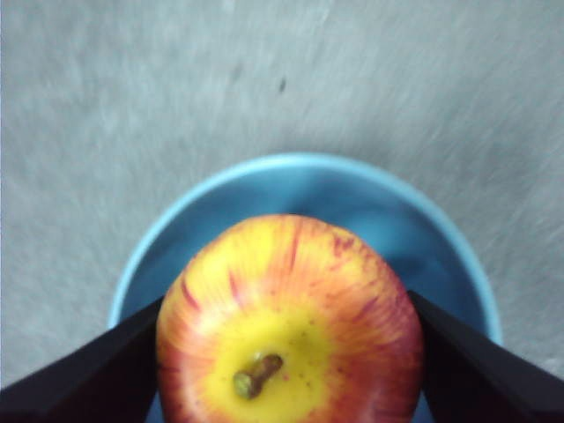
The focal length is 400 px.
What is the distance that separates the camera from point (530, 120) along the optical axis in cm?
19.6

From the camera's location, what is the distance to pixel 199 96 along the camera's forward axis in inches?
7.92

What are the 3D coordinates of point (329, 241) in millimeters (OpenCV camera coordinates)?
(9, 7, 89)

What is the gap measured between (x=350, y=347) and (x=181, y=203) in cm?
7.7

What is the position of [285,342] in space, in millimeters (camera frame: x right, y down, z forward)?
(-1, 28, 83)

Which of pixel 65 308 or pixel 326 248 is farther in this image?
pixel 65 308

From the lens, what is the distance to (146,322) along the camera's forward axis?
102 mm

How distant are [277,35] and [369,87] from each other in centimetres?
5.5

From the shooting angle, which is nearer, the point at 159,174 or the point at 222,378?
the point at 222,378

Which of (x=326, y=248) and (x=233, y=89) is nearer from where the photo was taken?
(x=326, y=248)

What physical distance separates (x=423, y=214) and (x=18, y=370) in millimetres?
186

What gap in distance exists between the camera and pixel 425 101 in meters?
0.199

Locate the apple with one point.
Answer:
(290, 322)

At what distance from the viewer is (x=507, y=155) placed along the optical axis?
0.632 ft

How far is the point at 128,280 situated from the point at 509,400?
0.108 metres

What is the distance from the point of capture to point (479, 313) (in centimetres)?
12.5

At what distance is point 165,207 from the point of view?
0.626 ft

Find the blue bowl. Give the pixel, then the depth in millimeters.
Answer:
(304,189), 153 millimeters

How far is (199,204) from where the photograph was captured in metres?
0.138
